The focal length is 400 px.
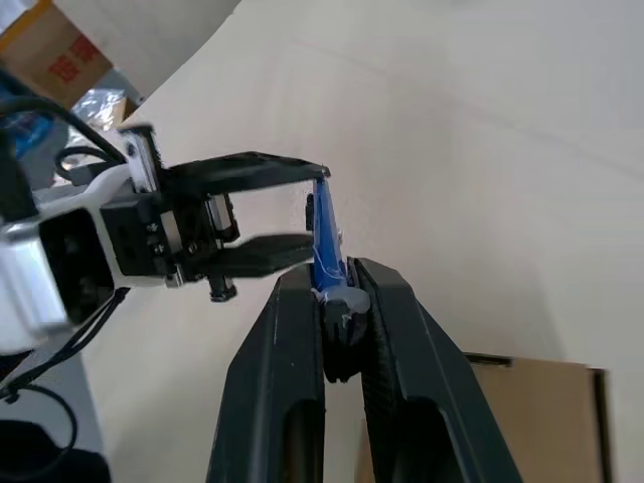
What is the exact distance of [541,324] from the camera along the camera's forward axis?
0.689 ft

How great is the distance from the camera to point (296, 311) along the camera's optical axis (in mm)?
73

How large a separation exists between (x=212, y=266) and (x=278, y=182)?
2.05 inches

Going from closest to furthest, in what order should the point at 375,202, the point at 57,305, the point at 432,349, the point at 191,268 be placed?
the point at 432,349
the point at 57,305
the point at 191,268
the point at 375,202

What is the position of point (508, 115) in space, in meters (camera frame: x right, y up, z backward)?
(0.145, 0.095, -0.291)

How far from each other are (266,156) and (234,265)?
0.168 feet

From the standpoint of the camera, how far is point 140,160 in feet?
0.550

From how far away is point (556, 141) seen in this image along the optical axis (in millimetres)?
263

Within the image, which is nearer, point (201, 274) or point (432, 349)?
point (432, 349)

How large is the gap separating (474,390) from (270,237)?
5.40 inches

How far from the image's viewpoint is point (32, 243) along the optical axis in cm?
13.1

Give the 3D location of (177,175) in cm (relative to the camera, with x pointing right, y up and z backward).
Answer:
(-6.2, 3.0, -17.7)

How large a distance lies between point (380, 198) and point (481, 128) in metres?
0.093

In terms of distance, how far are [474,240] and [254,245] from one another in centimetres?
14.9

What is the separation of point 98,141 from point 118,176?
0.111 feet

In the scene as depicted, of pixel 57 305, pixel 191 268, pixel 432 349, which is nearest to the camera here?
pixel 432 349

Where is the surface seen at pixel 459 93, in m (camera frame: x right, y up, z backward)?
(0.120, 0.124, -0.324)

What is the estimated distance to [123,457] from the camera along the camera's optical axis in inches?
11.89

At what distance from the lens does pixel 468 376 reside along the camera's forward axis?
63 millimetres

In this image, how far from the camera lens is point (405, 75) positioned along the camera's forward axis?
36.4 centimetres

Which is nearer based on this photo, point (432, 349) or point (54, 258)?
point (432, 349)

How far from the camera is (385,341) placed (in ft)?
0.221
